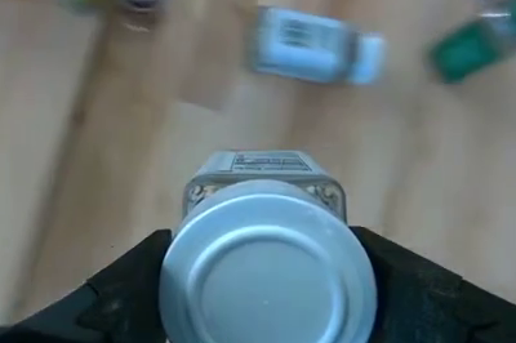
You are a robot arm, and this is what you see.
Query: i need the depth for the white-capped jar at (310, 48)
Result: 34.1 centimeters.
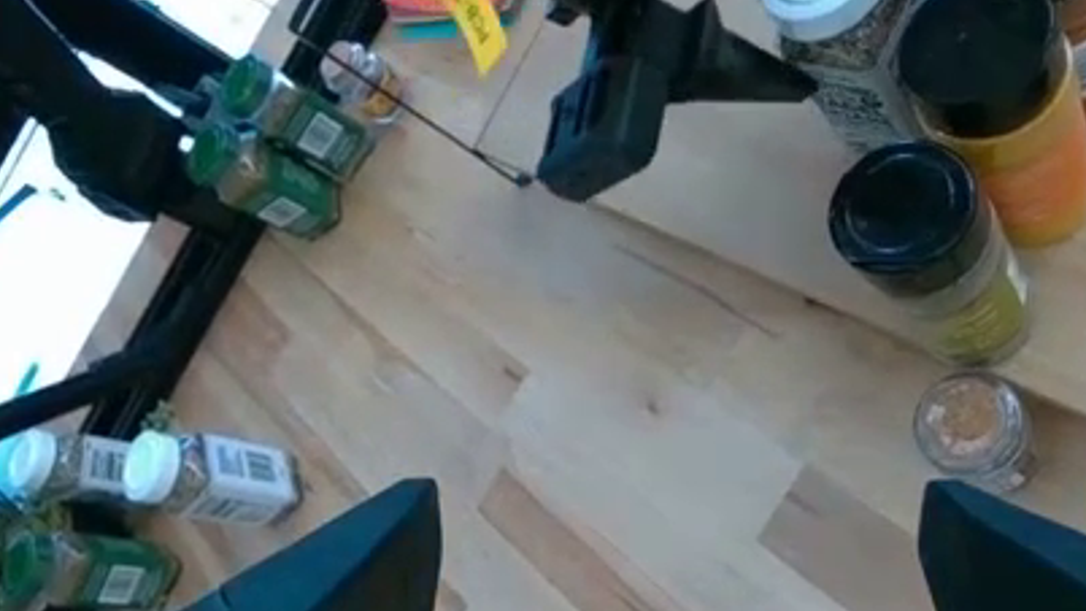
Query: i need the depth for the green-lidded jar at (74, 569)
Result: 61.2 centimeters.
